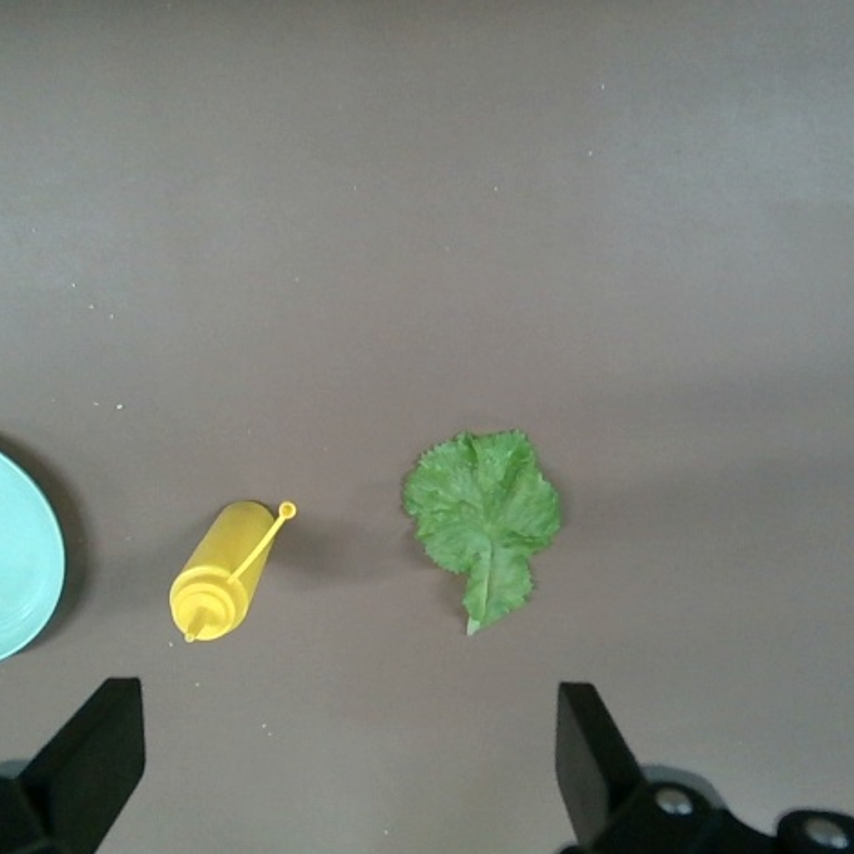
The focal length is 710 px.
**A person facing toward the camera: which side of the yellow squeeze bottle located at (210, 593) is the crinkled green lettuce leaf on for them, left or right?**
left

**Which side should I shove the yellow squeeze bottle located at (210, 593) from, left or right, so it slides out of the frame across the more distant side edge?**
left

